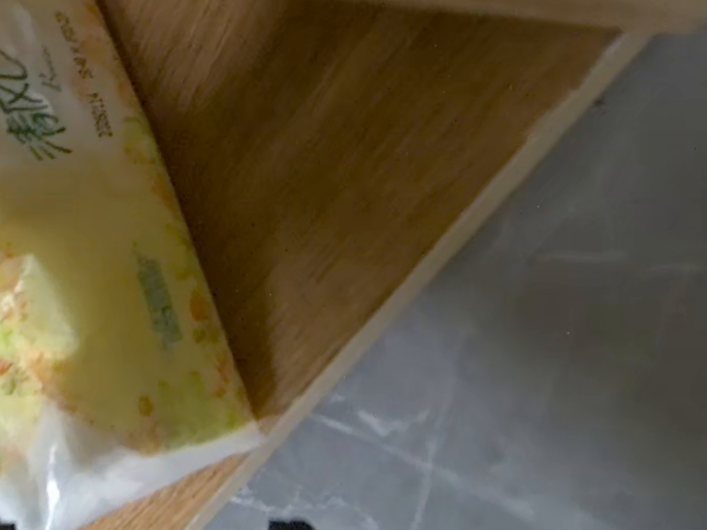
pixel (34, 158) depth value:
10.2 cm
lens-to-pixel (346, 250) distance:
11.9 cm
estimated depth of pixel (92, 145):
11.1 cm
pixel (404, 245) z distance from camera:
11.3 cm
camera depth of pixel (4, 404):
9.9 cm
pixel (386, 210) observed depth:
11.4 cm
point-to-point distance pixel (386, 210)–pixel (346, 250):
1.0 cm
